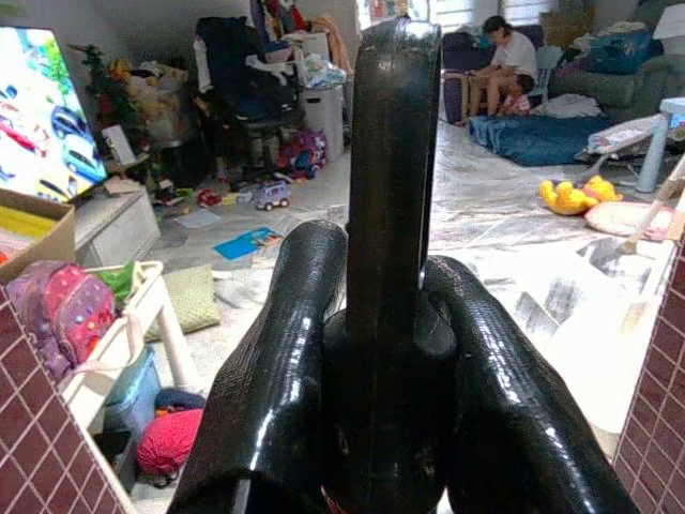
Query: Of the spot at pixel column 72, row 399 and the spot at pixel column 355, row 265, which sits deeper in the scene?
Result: the spot at pixel column 72, row 399
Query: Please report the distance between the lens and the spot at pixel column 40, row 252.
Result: about 87.7 cm
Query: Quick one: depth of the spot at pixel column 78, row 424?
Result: about 65.0 cm
